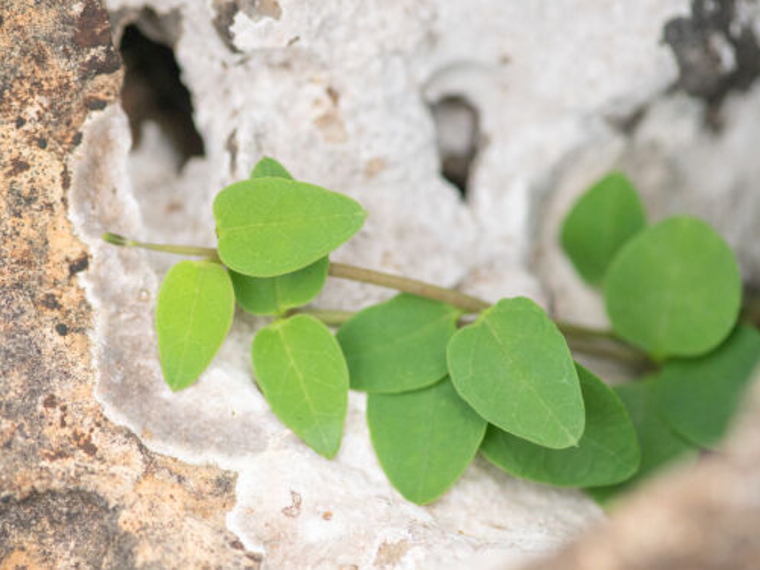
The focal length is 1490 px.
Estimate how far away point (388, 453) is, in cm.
24.7
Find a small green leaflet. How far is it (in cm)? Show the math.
Location: (581, 459)
Opposite edges: (490, 461), (634, 430)
Span in the image = sqrt((634 - 490)^2 + (461 - 430)^2) = 147 px
Real span: about 2.5 cm
Depth = focal length * real span / span in the image = 1490 * 2.5 / 147 = 25.3 cm
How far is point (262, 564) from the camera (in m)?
0.239
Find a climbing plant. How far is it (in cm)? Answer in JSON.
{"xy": [500, 347], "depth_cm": 24.2}
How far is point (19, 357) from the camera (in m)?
0.247
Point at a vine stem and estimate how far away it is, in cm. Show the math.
Location: (405, 288)
Opposite edges: (108, 233), (642, 356)
Span in the image = sqrt((642 - 108)^2 + (356 - 233)^2) = 548 px
Real span: about 9.4 cm
Depth = focal length * real span / span in the image = 1490 * 9.4 / 548 = 25.6 cm
